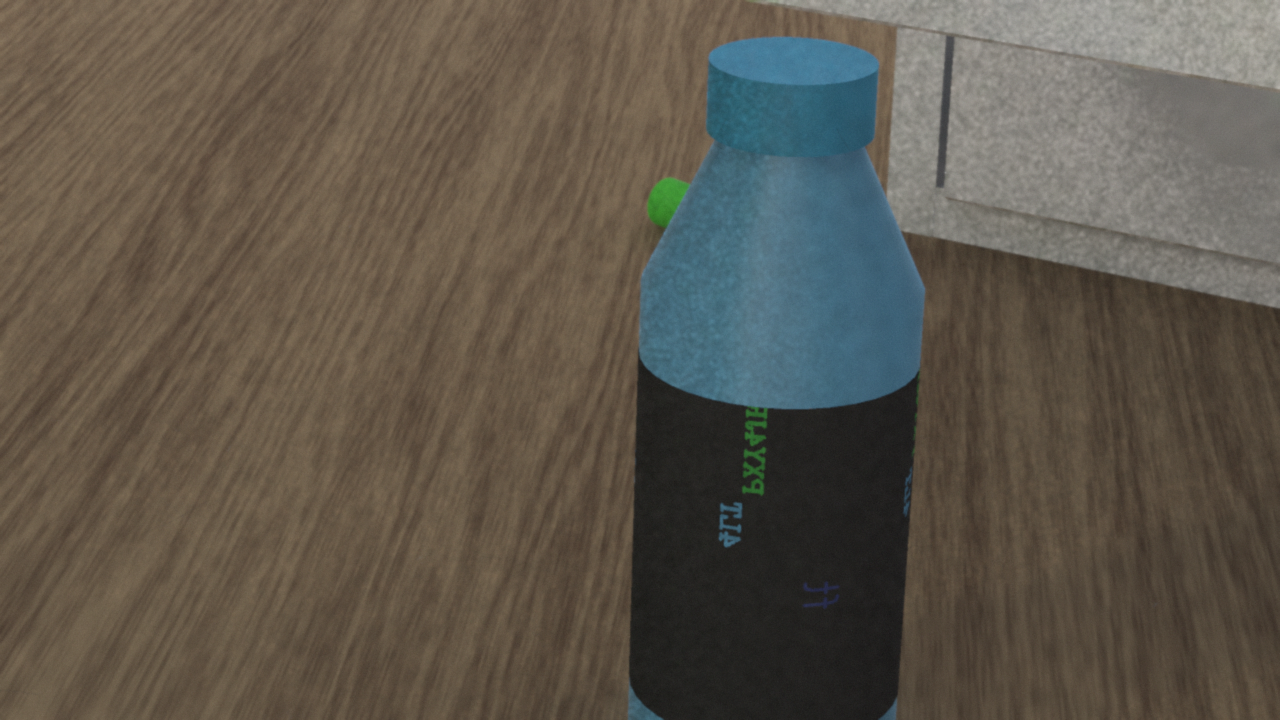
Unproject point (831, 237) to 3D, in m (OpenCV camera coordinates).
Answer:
(0.033, -0.021, 0.508)

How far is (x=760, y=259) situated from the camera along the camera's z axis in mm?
507

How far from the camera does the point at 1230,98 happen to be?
772 millimetres

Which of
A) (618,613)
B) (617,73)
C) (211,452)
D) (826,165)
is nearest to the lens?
(826,165)

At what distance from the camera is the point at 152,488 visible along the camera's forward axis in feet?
2.192

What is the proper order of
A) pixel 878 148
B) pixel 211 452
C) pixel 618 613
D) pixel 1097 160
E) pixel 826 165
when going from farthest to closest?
1. pixel 878 148
2. pixel 1097 160
3. pixel 211 452
4. pixel 618 613
5. pixel 826 165

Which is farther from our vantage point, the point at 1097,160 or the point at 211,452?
the point at 1097,160

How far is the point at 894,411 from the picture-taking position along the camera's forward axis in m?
0.521

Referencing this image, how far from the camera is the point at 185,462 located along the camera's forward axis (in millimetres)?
682

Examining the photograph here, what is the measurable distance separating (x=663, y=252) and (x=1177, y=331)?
291 millimetres

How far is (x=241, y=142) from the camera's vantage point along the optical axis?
35.71 inches

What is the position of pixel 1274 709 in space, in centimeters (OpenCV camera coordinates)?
(12.7, 7.0, 58.5)

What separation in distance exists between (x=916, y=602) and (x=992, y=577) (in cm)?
2.2

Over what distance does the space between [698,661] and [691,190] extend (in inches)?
3.40

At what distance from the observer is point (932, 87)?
828 millimetres

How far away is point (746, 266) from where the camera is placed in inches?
19.97

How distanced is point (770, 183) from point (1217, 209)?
0.306 metres

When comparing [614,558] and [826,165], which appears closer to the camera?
[826,165]

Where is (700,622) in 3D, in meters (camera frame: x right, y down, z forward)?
(0.011, 0.048, 0.530)

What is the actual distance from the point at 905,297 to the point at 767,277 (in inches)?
1.07

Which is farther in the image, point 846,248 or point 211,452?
point 211,452

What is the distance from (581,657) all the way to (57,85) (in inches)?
16.91

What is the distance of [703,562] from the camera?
526mm
